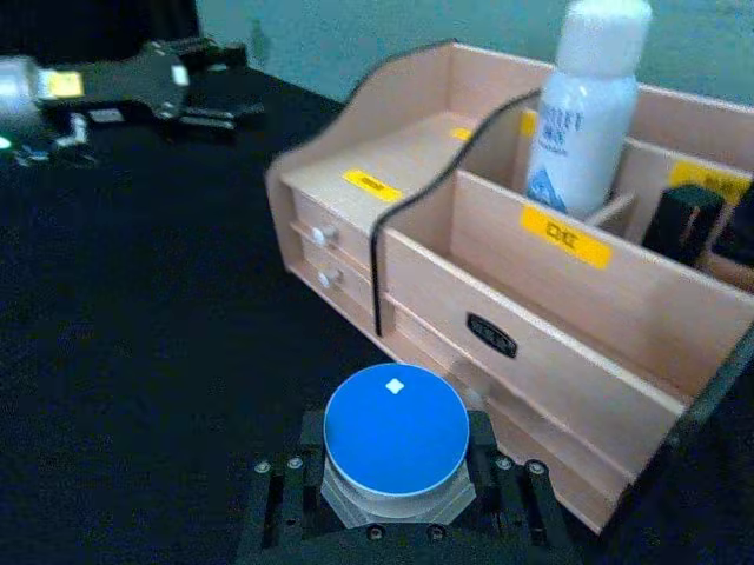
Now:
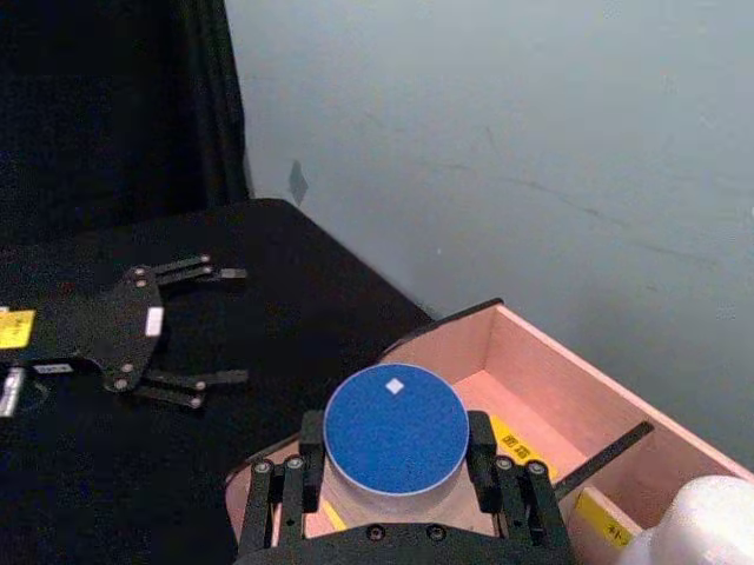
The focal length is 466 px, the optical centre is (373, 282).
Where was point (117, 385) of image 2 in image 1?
[163, 114]
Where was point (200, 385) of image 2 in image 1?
[230, 115]
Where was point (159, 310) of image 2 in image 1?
[182, 68]
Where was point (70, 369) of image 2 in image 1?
[118, 115]
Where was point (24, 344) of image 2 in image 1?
[79, 93]
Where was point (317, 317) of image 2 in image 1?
[301, 138]
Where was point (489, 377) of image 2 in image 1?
[453, 114]
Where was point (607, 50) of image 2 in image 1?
out of view
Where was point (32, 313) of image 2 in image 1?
[77, 74]
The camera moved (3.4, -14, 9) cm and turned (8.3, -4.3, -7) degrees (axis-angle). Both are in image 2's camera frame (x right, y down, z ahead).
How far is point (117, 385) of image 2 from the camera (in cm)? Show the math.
Same point in image 1: (163, 114)
Lens distortion: small
Without the rotation = (163, 114) rotated by (-8.3, 4.3, 7) degrees = (228, 170)
Disparity in y = 170 - 385 = -215 px
Pixels from centre = 170 - 282 = -112 px
Depth = (focal length * move down - pixels from centre * move ahead) / disparity = (466 * (-14) - (-112) * 9) / (-215) = (-6524 - (-1008)) / (-215) = -5516 / (-215) = 25.7 cm
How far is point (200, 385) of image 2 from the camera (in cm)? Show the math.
Same point in image 1: (230, 115)
Lens distortion: small
Without the rotation = (230, 115) rotated by (-8.3, 4.3, 7) degrees = (289, 177)
Disparity in y = 177 - 385 = -208 px
Pixels from centre = 177 - 282 = -105 px
Depth = (focal length * move down - pixels from centre * move ahead) / disparity = (466 * (-14) - (-105) * 9) / (-208) = (-6524 - (-945)) / (-208) = -5579 / (-208) = 26.8 cm
